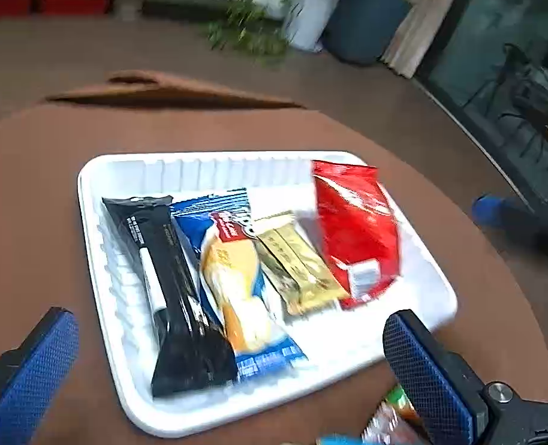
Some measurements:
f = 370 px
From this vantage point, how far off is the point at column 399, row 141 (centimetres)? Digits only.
150.6
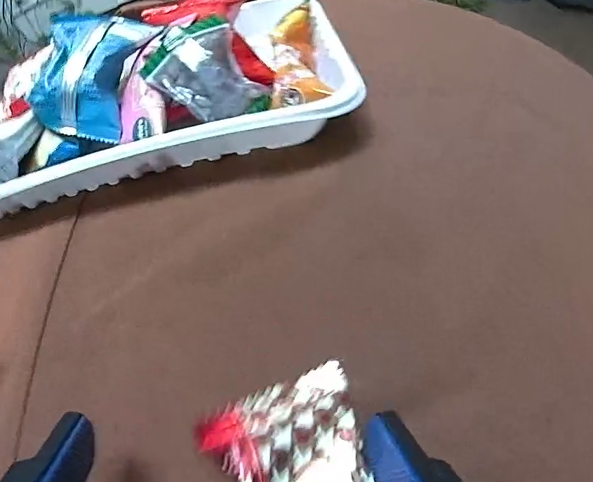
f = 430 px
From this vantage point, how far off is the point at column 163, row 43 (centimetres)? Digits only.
19.1
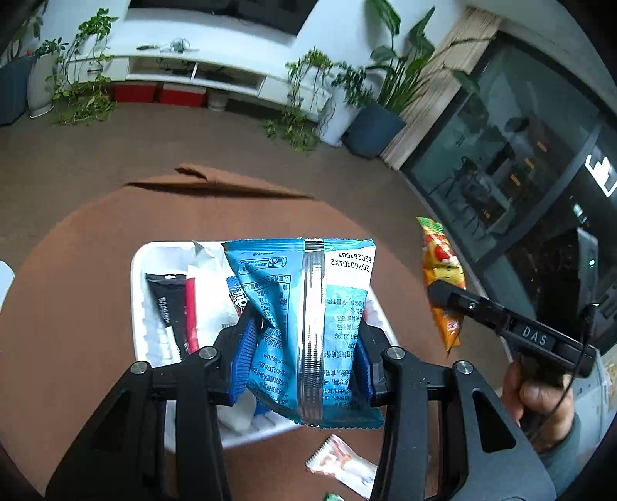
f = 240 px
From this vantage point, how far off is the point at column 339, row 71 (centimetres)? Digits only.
135.5
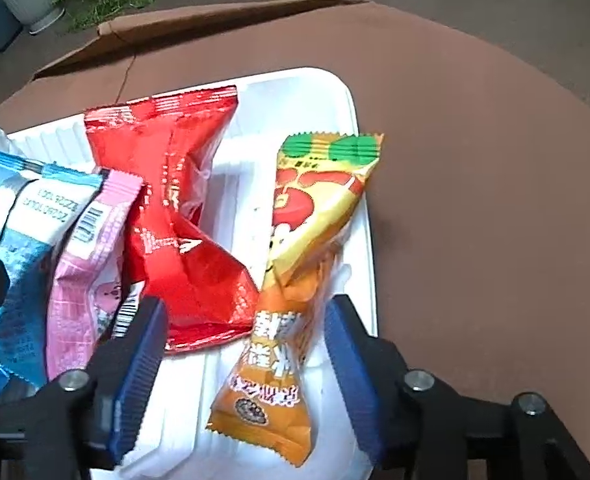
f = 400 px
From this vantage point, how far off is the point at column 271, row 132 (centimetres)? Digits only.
18.9
